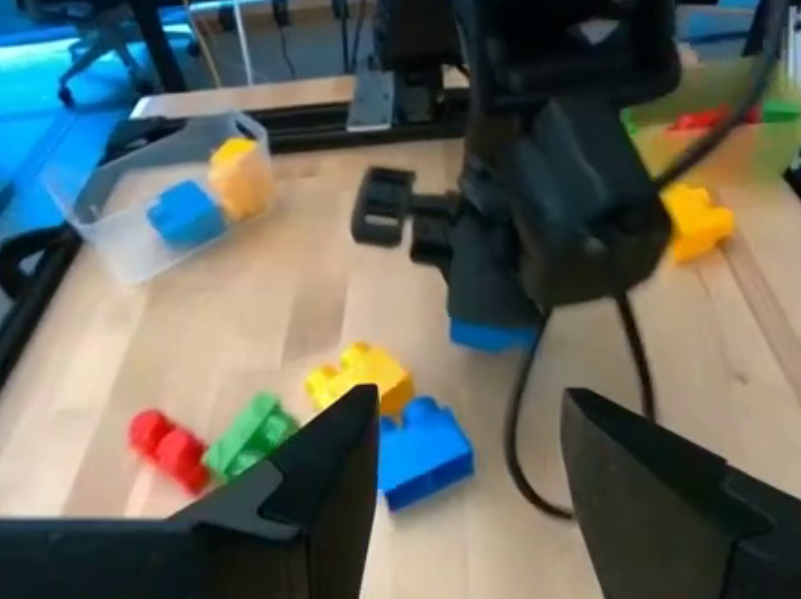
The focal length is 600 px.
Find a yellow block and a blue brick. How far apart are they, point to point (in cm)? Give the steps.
Yellow block: at (369, 367), depth ≈ 43.3 cm
Blue brick: at (426, 451), depth ≈ 38.3 cm
Difference across the image ≈ 6.3 cm
Depth difference = 43.3 − 38.3 = 5.0 cm
Total distance = √(difference across the image² + depth difference²) = √(6.3² + 5.0²) = 8.0 cm
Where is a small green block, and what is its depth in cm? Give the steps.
Location: (263, 427)
Opposite edges: (211, 468), (281, 408)
Apparent span = √((281 − 211)² + (468 − 408)²) = 92 px
Real span ≈ 6.1 cm
Depth = focal length × real span / apparent span = 600 × 6.1 / 92 = 39.8 cm
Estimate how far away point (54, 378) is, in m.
0.502
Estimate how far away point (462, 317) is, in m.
0.328
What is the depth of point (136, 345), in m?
0.518
